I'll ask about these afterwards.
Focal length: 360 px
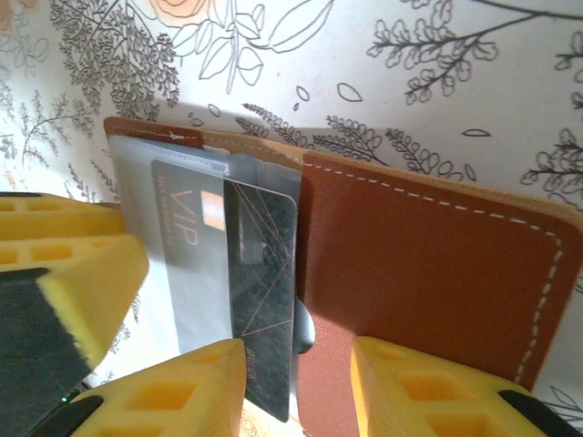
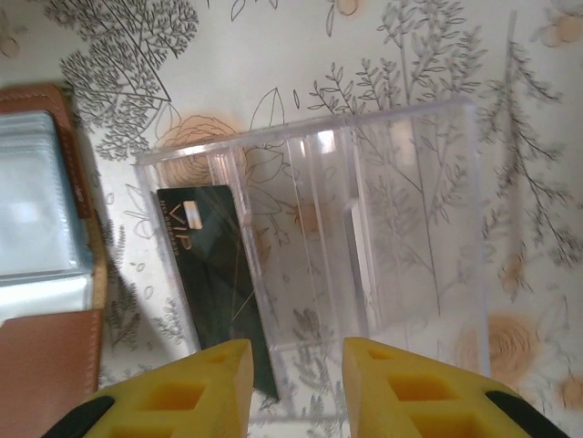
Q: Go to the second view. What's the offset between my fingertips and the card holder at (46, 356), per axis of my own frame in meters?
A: 0.108 m left, then 0.046 m down, then 0.043 m forward.
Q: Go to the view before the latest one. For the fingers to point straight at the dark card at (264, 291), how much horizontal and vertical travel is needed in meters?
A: 0.010 m left, then 0.008 m up.
